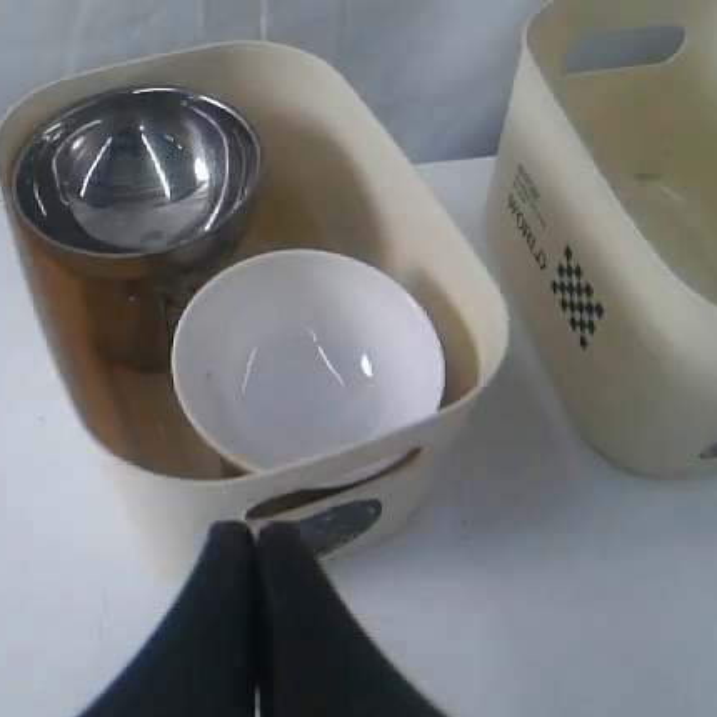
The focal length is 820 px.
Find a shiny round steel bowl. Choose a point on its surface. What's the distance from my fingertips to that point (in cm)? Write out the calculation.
Where the fingertips would meet: at (256, 581), depth ≈ 12.0 cm
Shiny round steel bowl: at (137, 182), depth ≈ 41.6 cm
Ahead = object depth - fingertip depth = 41.6 - 12.0 = 29.6 cm
Right of the fingertips ≈ -5.6 cm
Down from the fingertips ≈ -12.3 cm
Straight-line distance = √(ahead² + right² + down²) = √(29.6² + (-5.6)² + (-12.3)²) = 32.5 cm
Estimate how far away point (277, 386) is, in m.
0.362
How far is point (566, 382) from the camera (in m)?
0.463
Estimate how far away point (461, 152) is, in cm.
67.1
